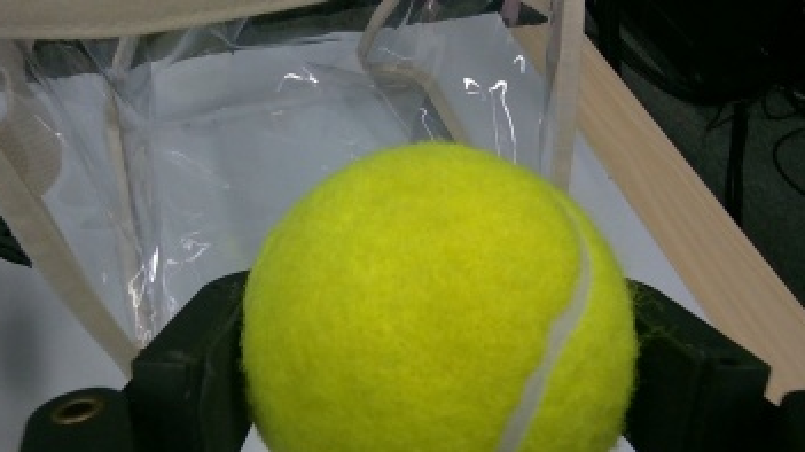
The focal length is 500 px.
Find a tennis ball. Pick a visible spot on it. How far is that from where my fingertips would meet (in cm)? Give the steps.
Where the fingertips would meet: pixel (421, 313), depth: about 11.2 cm
Tennis ball: pixel (439, 338), depth: about 4.9 cm
Forward = object depth - fingertip depth = 4.9 - 11.2 = -6.3 cm
Right of the fingertips: about -0.3 cm
Down from the fingertips: about -0.2 cm
Straight-line distance = sqrt(forward^2 + right^2 + down^2) = sqrt((-6.3)^2 + (-0.3)^2 + (-0.2)^2) = 6.3 cm
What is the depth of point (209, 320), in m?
0.07
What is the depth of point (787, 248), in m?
1.18
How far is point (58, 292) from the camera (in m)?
0.17
